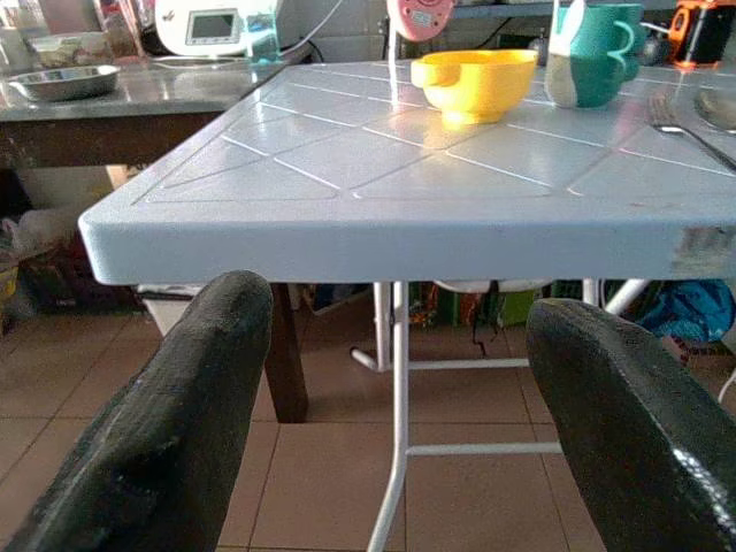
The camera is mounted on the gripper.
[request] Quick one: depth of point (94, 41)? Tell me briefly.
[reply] Roughly 108.1 centimetres from the viewpoint.
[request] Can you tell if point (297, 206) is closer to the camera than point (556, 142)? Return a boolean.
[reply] True
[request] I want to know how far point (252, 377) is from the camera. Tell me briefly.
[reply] It's 9.1 centimetres away.
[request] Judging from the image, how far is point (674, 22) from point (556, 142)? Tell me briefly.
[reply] approx 54.0 centimetres
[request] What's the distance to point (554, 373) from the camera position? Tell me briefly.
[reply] Roughly 9.3 centimetres.
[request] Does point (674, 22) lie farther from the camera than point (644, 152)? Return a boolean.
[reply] True
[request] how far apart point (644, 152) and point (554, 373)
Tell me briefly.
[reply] Estimated: 34.6 centimetres.
